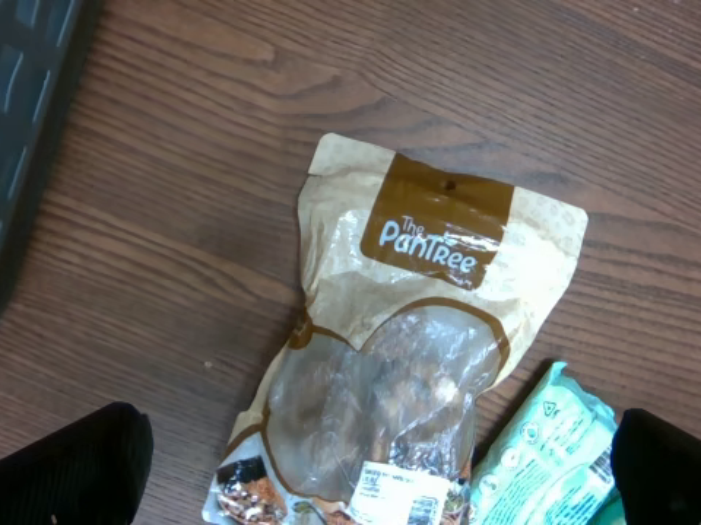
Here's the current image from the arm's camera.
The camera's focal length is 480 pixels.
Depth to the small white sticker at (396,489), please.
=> Its depth is about 24.7 cm.
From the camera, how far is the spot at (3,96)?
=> I'd say 19.7 cm.
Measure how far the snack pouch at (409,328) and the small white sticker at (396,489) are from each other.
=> Best guess: 8.5 cm.
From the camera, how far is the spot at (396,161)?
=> Maybe 26.8 cm.
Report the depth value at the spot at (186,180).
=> Roughly 27.2 cm from the viewpoint.
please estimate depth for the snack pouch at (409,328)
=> Roughly 24.6 cm.
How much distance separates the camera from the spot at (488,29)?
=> Maybe 27.3 cm.
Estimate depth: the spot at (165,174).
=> Roughly 27.2 cm from the viewpoint.
